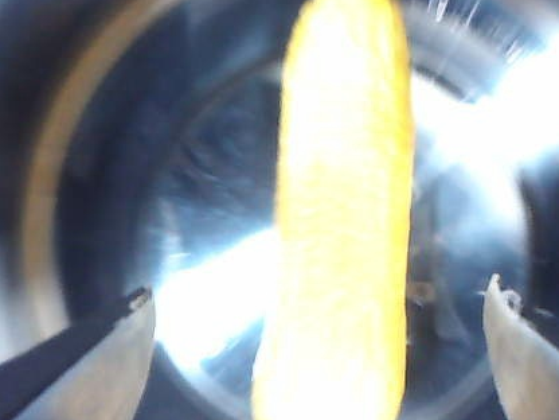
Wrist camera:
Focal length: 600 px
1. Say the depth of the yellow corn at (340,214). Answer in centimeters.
17 cm
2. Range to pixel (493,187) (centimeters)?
21 cm
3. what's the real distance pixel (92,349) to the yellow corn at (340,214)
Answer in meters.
0.10 m
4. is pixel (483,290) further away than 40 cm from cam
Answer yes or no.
no
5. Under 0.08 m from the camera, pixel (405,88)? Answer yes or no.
no
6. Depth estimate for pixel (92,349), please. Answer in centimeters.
8 cm
